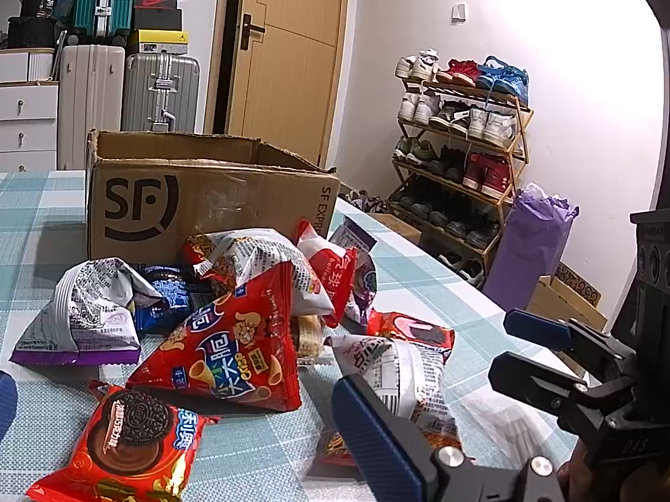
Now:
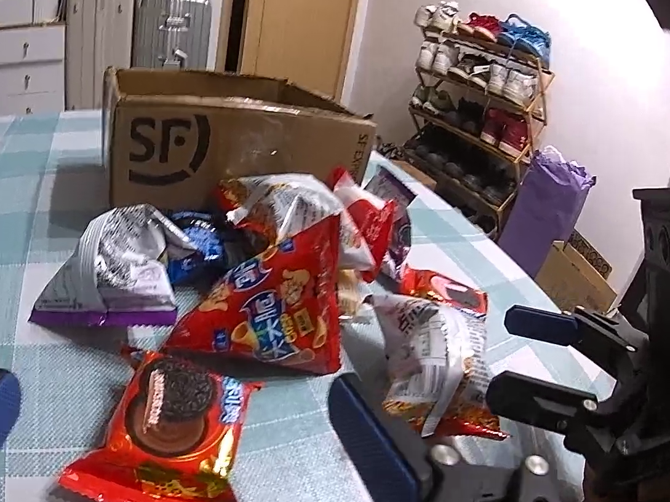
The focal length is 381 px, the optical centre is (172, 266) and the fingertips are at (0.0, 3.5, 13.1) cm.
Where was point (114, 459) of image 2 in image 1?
[76, 477]
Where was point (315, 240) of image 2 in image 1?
[267, 285]
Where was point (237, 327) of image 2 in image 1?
[194, 364]
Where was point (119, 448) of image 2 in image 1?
[81, 466]
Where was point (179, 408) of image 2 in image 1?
[137, 433]
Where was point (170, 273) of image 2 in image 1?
[138, 319]
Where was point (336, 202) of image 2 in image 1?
[296, 252]
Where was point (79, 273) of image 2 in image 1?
[55, 317]
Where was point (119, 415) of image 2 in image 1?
[82, 439]
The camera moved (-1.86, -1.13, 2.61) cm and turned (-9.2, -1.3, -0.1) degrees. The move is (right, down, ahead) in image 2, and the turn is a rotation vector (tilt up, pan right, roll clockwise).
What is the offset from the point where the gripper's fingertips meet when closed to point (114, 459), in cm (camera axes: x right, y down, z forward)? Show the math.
Match in image 1: (76, 477)
Lens distortion: too large to triangulate
Depth ≈ 16.3 cm
Right of the camera ≈ -2.8 cm
Down from the camera ≈ 9.2 cm
From the fingertips = (right, down, depth) - fingertips = (-2.8, 9.2, 16.3) - (0.0, 3.5, 13.1) = (-2.8, 5.7, 3.2) cm
Between the fingers? no
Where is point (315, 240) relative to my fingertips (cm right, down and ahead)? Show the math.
Match in image 1: (267, 285)
Lens distortion: too large to triangulate
Depth ≈ 21.4 cm
Right of the camera ≈ 8.5 cm
Down from the camera ≈ -1.5 cm
From the fingertips = (right, down, depth) - fingertips = (8.5, -1.5, 21.4) - (0.0, 3.5, 13.1) = (8.5, -5.0, 8.3) cm
Between the fingers? no
